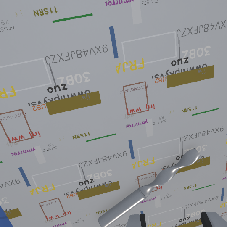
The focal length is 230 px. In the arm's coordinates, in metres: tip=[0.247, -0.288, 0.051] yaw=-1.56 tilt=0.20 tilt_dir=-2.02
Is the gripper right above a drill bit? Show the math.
Drill bit: at (146, 189)
Where the gripper would land: (151, 172)
Error right in the picture ≈ -0.004 m
Error up in the picture ≈ -0.008 m
Picture right, in the arm's axes = (cos(yaw), sin(yaw)) = (cos(-1.56), sin(-1.56)) = (0.011, -1.000)
Picture up, in the arm's axes = (-sin(yaw), cos(yaw)) = (1.000, 0.011)
Move = error right · picture right + error up · picture up = -0.004 · (0.011, -1.000) + (-0.008) · (1.000, 0.011) = (-0.008, 0.004) m
Target = tip + move = (0.247, -0.288) + (-0.008, 0.004) = (0.239, -0.284) m
Distance to move = √((-0.008)² + 0.004²) = 0.009 m
Lined up (within 0.02 m)? 0.009 < 0.02, so yes
